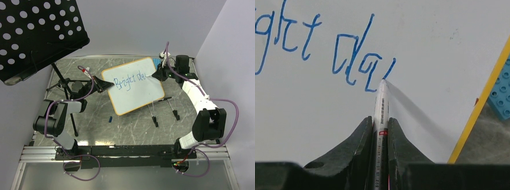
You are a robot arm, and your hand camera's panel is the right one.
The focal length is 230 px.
1. what is distance of the white marker seen at x=380, y=148 to the camera
In inches, please. Tell me briefly.
Its depth is about 4.6 inches.
2. If I'm looking through this camera, how far away is the point at x=284, y=143 in inches? Tell me briefly.
9.6 inches or so.
3. Find the distance between the point at x=353, y=113 and the camera. In inches, please. Tell me briefly.
The point at x=353, y=113 sits about 8.6 inches away.
4. At what distance from the camera does the point at x=275, y=55 appear in inches? Tell me briefly.
Estimated at 8.8 inches.
5. What depth would a depth sensor at the camera report for the point at x=339, y=96 in inches? Tell me briefly.
Roughly 8.6 inches from the viewpoint.
